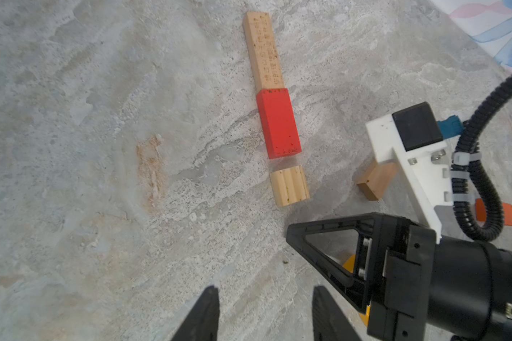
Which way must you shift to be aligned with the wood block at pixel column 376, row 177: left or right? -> Should be right.
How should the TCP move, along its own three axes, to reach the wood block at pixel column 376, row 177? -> The gripper should go 116mm right, 45mm down and 158mm forward.
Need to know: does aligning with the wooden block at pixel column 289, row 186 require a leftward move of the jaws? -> Nope
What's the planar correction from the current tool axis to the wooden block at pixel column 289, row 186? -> You'd move 20mm right and 30mm down.
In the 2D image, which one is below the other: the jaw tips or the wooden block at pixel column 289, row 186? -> The jaw tips appear below the wooden block at pixel column 289, row 186 in the 2D image.
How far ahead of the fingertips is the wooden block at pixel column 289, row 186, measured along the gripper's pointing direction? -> 118mm forward.
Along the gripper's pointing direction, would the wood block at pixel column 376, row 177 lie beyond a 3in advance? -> Yep
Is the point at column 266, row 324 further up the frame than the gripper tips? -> Nope.
